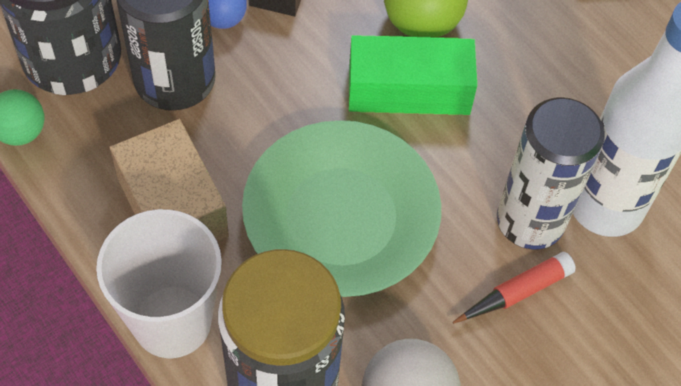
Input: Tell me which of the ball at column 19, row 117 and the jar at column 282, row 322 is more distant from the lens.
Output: I think the ball.
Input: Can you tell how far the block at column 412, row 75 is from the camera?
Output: Approximately 908 mm.
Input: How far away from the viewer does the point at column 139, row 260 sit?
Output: 814 mm or so.
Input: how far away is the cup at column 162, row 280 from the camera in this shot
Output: I'd estimate 846 mm.
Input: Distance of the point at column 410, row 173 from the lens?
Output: I'd estimate 897 mm.
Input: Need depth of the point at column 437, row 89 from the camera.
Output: Close to 911 mm.
